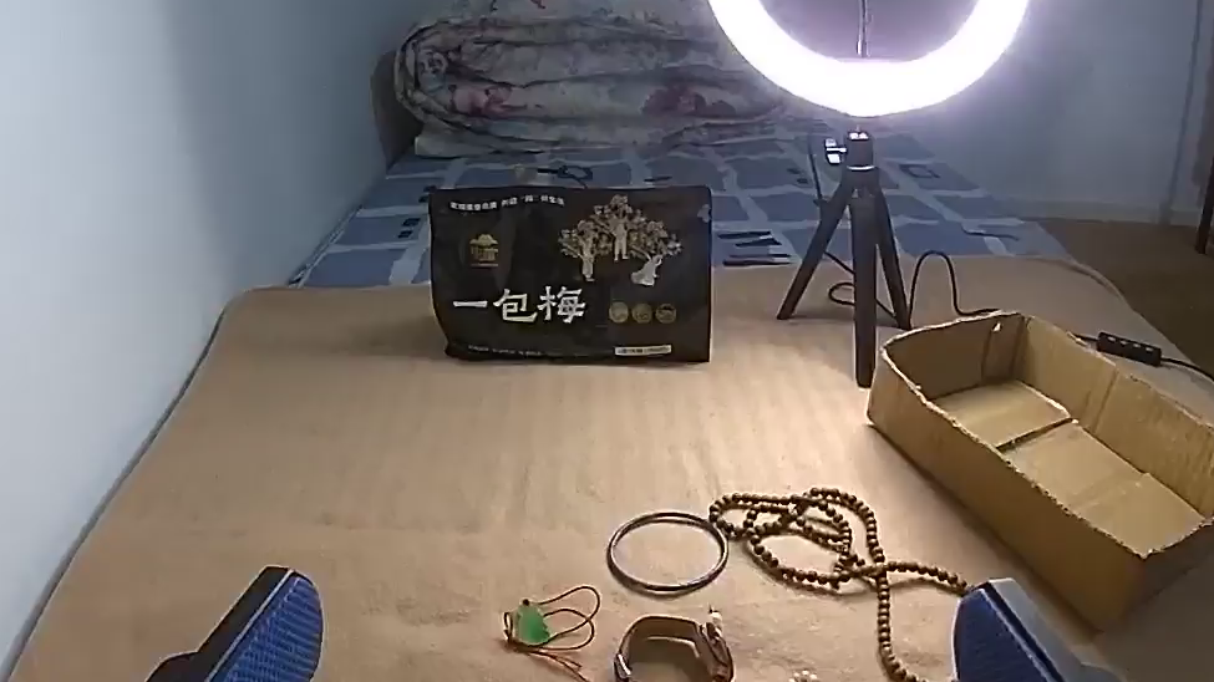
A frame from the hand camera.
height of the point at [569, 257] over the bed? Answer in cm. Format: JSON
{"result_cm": 8.7}
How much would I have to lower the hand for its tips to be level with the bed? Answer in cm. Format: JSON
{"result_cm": 22.6}
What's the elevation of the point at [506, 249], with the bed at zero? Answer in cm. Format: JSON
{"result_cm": 9.4}
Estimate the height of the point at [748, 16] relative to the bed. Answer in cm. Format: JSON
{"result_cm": 28.1}
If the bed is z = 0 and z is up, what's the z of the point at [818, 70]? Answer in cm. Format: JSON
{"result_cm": 24.1}
